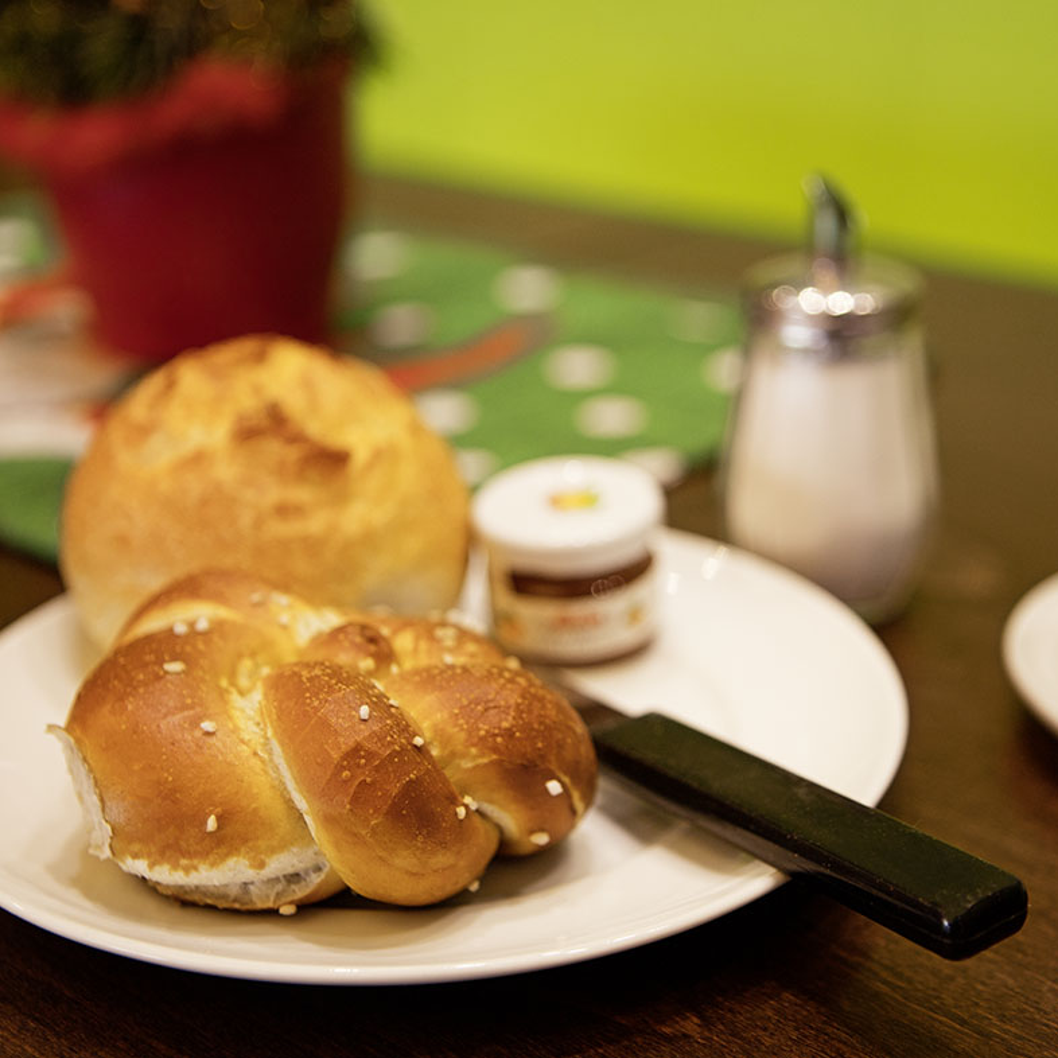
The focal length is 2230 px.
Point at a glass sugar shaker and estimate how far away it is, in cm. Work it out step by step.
Location: (833, 419)
Endpoints: (817, 177), (850, 606)
Size in pixels = sqrt((850 - 817)^2 + (606 - 177)^2) = 430 px
Physical size: about 10.9 cm
Distance from the camera = focal length * physical size / size in pixels = 2230 * 10.9 / 430 = 56.5 cm
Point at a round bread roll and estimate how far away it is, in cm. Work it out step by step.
Location: (316, 750)
Endpoints: (50, 730), (592, 774)
Size in pixels = sqrt((592 - 50)^2 + (774 - 730)^2) = 544 px
Physical size: about 10.5 cm
Distance from the camera = focal length * physical size / size in pixels = 2230 * 10.5 / 544 = 43.0 cm
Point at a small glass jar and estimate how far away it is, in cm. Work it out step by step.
Location: (571, 557)
Endpoints: (563, 458), (578, 664)
Size in pixels = sqrt((578 - 563)^2 + (664 - 458)^2) = 207 px
Physical size: about 5.0 cm
Distance from the camera = focal length * physical size / size in pixels = 2230 * 5.0 / 207 = 53.9 cm
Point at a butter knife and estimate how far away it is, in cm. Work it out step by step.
Location: (809, 831)
Endpoints: (547, 679), (1015, 930)
Size in pixels = sqrt((1015 - 547)^2 + (930 - 679)^2) = 531 px
Physical size: about 10.0 cm
Distance from the camera = focal length * physical size / size in pixels = 2230 * 10.0 / 531 = 42.0 cm
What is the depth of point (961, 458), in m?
0.654
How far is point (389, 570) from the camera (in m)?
0.520
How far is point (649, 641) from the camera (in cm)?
54.2
